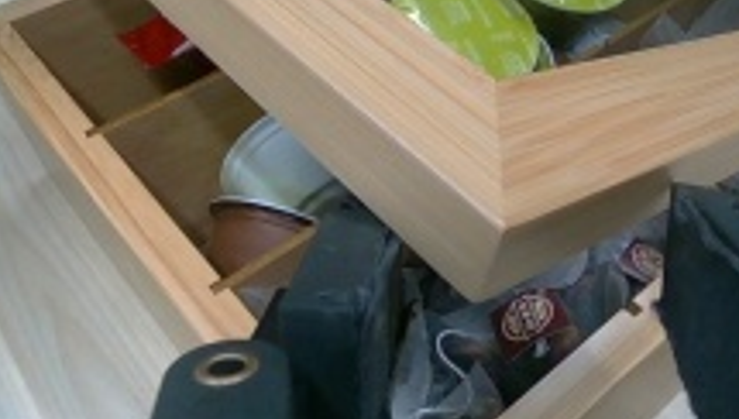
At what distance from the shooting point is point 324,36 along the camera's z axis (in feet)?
0.331

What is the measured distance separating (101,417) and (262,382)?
202 mm

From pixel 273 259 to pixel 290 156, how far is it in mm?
58

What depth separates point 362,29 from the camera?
0.350 feet

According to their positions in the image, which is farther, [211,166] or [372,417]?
[211,166]

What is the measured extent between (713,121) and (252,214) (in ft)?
0.458

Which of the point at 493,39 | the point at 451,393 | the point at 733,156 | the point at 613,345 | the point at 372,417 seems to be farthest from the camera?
the point at 493,39

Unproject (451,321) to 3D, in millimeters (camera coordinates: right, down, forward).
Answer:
(23, 31, 205)

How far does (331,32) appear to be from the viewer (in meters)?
0.102

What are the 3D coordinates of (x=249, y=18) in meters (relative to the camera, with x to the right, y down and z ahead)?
(-0.016, -0.025, 0.101)

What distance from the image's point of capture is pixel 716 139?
0.112 meters

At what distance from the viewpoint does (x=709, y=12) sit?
0.798ft

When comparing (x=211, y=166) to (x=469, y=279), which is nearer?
(x=469, y=279)

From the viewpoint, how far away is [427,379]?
0.644 ft

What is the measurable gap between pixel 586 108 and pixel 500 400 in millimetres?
106

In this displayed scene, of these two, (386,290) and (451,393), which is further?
(451,393)

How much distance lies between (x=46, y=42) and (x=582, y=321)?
202 mm

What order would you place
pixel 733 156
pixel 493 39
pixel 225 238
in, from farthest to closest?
pixel 493 39
pixel 225 238
pixel 733 156

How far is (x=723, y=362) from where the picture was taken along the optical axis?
2.97 inches

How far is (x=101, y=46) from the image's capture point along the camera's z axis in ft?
0.926

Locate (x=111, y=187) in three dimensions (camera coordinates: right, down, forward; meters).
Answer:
(-0.067, -0.006, 0.207)

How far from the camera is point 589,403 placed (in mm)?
155

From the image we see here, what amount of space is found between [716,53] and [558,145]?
0.272ft
